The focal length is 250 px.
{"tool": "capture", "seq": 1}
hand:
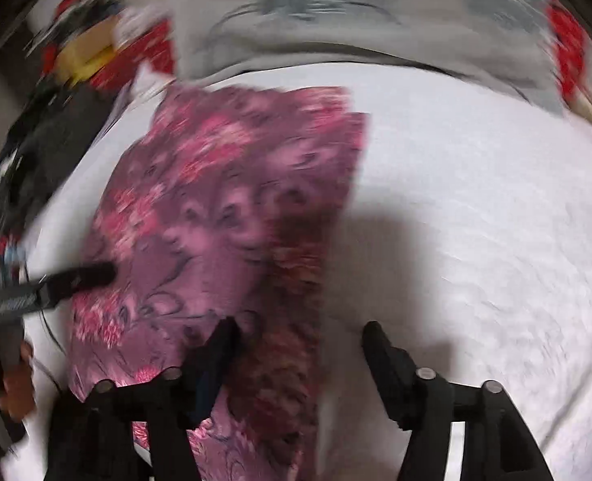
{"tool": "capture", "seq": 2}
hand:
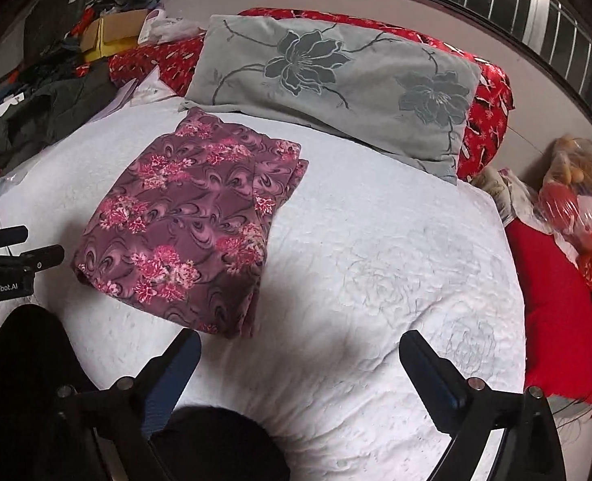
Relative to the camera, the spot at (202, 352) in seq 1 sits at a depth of eight centimetres.
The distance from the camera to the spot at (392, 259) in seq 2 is twenty-seven centimetres.
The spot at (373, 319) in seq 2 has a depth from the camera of twenty-one centimetres.
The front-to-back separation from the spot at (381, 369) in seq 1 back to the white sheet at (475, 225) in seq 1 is three centimetres.
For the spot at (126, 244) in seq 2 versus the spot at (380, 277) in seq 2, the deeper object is the spot at (380, 277) in seq 2.
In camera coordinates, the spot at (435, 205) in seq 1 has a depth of twelve centimetres.
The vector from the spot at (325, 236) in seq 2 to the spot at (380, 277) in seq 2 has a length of eight centimetres.
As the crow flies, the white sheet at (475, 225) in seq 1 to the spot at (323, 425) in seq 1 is twelve centimetres.
